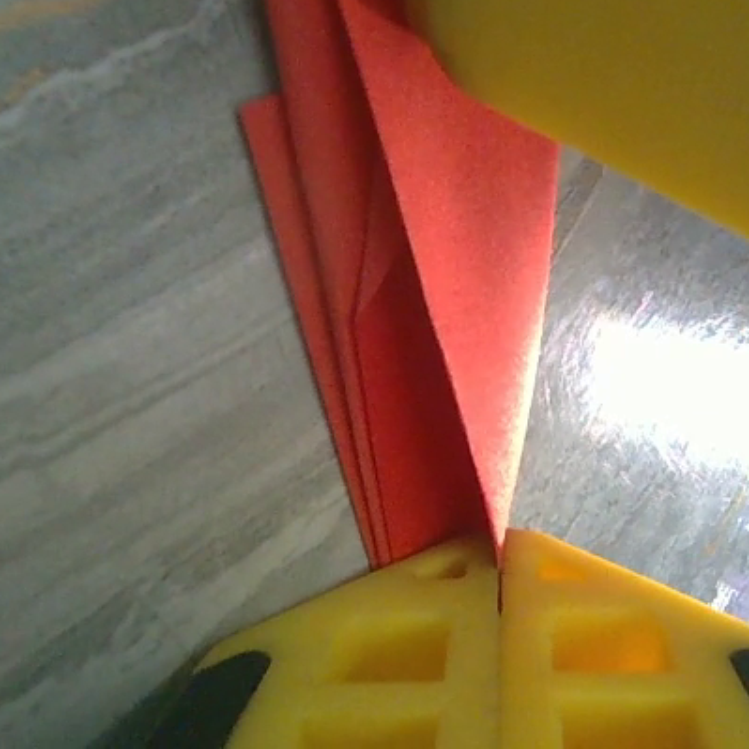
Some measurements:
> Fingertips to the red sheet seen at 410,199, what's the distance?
5.1 cm.
